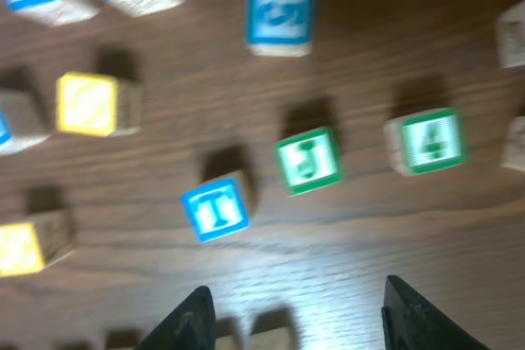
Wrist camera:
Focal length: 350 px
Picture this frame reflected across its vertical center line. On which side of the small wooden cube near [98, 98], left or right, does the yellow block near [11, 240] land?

Right

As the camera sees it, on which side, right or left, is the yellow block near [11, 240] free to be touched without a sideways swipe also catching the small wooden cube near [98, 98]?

Left

